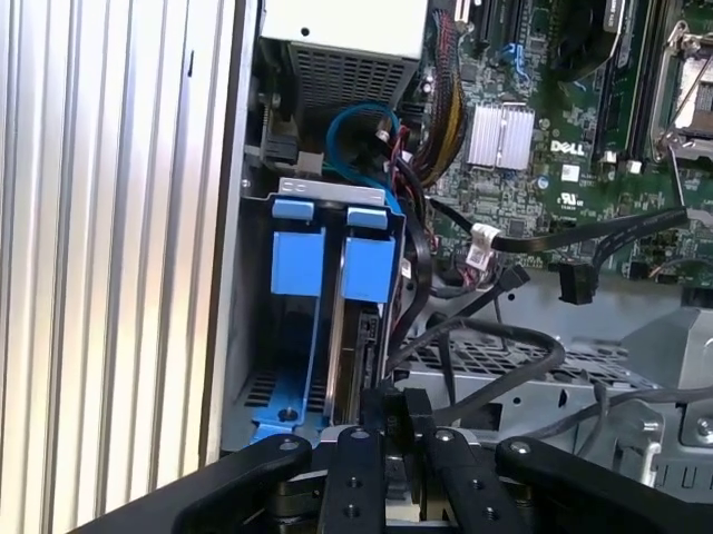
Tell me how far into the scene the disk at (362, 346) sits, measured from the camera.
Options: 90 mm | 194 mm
194 mm

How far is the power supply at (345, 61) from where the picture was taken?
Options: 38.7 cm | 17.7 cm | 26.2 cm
17.7 cm

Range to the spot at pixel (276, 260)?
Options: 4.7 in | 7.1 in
7.1 in

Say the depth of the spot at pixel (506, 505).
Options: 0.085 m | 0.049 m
0.085 m

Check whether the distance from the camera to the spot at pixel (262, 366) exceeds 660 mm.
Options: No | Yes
No

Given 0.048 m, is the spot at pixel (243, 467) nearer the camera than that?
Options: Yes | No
No

